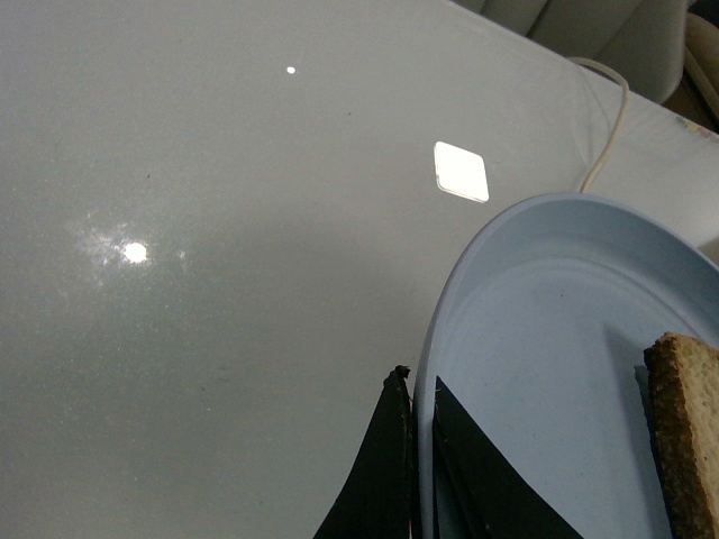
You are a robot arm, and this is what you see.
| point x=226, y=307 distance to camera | 25.9 cm |
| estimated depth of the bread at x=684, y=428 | 13.7 cm |
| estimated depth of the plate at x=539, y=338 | 14.4 cm |
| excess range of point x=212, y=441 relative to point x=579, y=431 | 9.2 cm |
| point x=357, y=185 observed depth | 34.8 cm |
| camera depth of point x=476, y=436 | 7.7 cm |
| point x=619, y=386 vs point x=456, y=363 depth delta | 2.7 cm |
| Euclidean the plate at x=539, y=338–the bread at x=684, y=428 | 5.1 cm |
